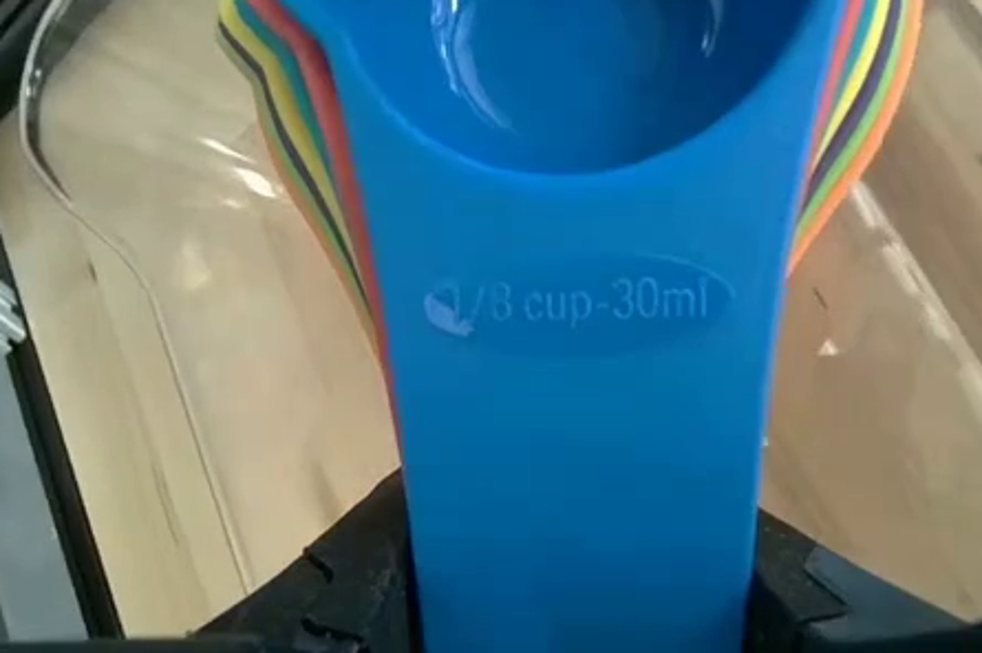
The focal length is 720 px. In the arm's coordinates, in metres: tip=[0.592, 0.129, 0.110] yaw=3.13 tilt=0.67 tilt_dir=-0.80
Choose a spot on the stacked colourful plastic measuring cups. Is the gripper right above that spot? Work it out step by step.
Stacked colourful plastic measuring cups: at (581, 232)
Spot straight below the gripper: (696, 470)
Error right in the picture ≈ 0.023 m (as if seen from straight overhead; perspective puts the point's pixel left of the landing spot)
Error up in the picture ≈ 0.026 m
Picture right, in the arm's axes = (cos(yaw), sin(yaw)) = (cos(3.13), sin(3.13)) = (-1.000, 0.012)
Picture up, in the arm's axes = (-sin(yaw), cos(yaw)) = (-0.012, -1.000)
Move = error right · picture right + error up · picture up = 0.023 · (-1.000, 0.012) + 0.026 · (-0.012, -1.000) = (-0.023, -0.026) m
New position = tip + move = (0.592, 0.129) + (-0.023, -0.026) = (0.569, 0.103) m
Distance to move = √((-0.023)² + (-0.026)²) = 0.035 m
Lined up (within 0.02 m)? 0.035 ≥ 0.02, so no
